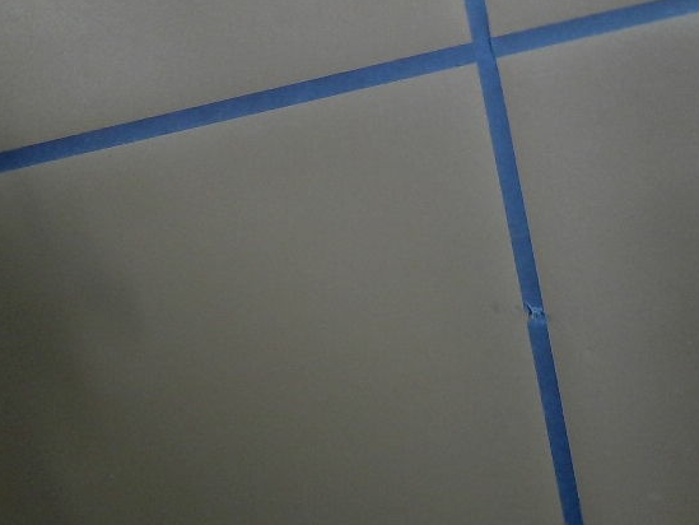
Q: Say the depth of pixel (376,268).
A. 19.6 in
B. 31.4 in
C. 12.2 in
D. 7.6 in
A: C
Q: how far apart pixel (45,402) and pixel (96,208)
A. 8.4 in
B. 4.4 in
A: B
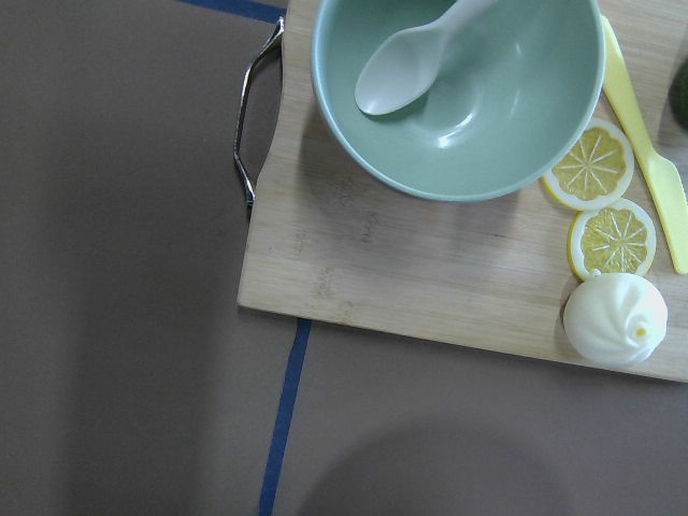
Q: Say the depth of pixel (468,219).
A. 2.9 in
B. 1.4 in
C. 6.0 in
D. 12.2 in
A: D
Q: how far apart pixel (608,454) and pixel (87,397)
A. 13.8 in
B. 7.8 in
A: A
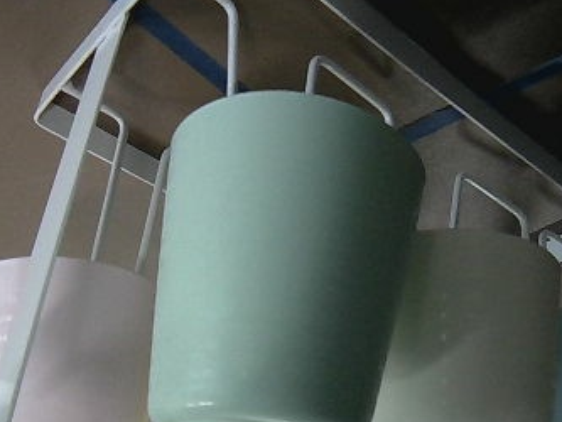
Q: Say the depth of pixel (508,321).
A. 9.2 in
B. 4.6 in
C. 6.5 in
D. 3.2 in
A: A
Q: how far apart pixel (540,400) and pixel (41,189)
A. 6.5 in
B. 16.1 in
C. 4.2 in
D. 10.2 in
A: D
